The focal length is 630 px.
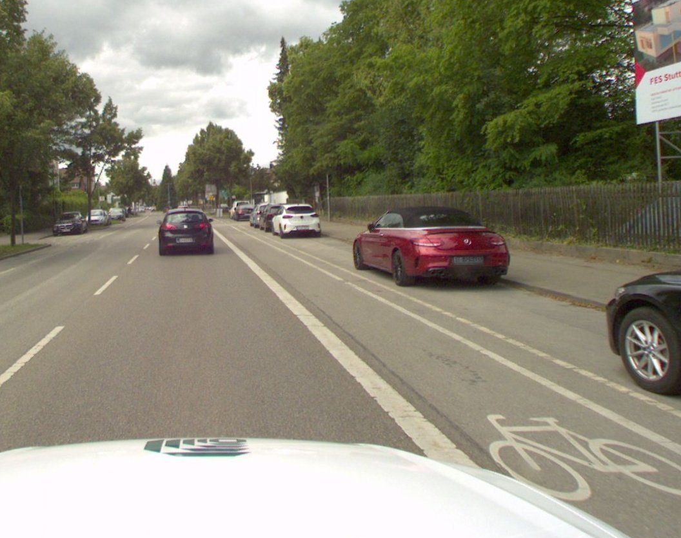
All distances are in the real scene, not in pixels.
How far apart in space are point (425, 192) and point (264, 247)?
6.43 meters

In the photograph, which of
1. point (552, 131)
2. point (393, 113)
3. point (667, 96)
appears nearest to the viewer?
point (667, 96)

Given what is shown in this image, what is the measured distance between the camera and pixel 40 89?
60.0ft

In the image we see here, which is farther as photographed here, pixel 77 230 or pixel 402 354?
pixel 77 230

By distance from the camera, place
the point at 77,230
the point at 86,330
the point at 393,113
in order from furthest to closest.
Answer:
the point at 77,230
the point at 393,113
the point at 86,330

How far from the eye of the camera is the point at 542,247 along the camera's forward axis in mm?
16395

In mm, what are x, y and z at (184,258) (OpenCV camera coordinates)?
(-4530, -262, 17536)

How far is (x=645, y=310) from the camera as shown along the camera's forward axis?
5802mm

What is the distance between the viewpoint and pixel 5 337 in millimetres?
6976

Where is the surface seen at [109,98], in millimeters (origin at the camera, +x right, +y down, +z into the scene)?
(-18347, -13383, 46242)

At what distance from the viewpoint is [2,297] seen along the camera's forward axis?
1033cm

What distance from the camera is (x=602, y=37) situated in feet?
60.3

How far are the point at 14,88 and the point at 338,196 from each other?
23259 mm

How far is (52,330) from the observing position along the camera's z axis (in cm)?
739

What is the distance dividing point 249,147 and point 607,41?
1830 inches

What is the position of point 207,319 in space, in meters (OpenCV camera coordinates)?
(-1.79, 0.67, 8.24)

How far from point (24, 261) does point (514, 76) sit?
52.8ft

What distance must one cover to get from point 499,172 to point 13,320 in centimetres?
1419

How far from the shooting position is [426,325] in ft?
27.0

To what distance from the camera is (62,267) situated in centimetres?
1577

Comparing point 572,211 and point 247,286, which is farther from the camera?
point 572,211

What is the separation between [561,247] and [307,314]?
8.68m
